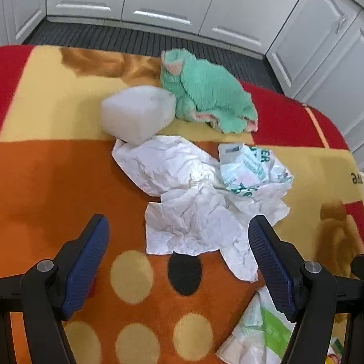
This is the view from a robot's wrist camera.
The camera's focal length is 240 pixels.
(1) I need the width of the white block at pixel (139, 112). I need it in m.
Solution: 0.066 m
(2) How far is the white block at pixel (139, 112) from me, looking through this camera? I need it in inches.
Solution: 7.3 in
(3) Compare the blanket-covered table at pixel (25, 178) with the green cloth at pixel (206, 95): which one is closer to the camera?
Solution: the blanket-covered table
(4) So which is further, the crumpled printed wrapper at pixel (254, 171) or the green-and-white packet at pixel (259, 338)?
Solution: the crumpled printed wrapper
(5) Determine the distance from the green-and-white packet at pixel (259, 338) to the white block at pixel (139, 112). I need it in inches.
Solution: 7.6 in
